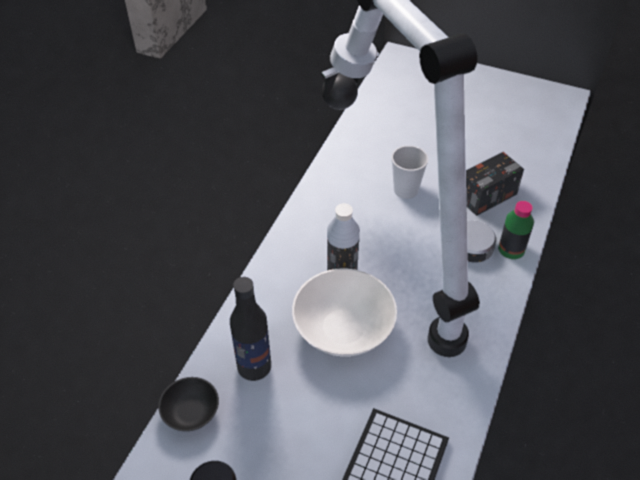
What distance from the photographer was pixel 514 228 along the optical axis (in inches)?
54.53

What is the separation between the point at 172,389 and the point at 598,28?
1.201 metres

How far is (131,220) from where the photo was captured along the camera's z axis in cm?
236.1

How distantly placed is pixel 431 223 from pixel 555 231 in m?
0.961

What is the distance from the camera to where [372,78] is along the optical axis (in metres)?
1.817

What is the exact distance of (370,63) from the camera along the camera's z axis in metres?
1.280

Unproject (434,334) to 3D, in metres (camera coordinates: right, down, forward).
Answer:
(0.198, 0.163, 1.293)

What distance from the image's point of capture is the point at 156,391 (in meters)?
1.965

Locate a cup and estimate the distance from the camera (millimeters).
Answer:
(408, 178), 1496 millimeters

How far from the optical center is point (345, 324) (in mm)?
1344

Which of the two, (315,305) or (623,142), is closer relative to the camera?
(315,305)

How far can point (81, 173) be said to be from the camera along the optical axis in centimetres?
250.0

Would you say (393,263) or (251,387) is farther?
(393,263)

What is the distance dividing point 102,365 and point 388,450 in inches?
42.99

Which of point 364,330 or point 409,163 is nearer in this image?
point 364,330

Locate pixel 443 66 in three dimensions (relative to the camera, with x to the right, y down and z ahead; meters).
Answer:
(0.160, -0.224, 0.967)

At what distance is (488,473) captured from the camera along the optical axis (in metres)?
1.816

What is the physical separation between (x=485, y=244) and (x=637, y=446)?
2.680ft
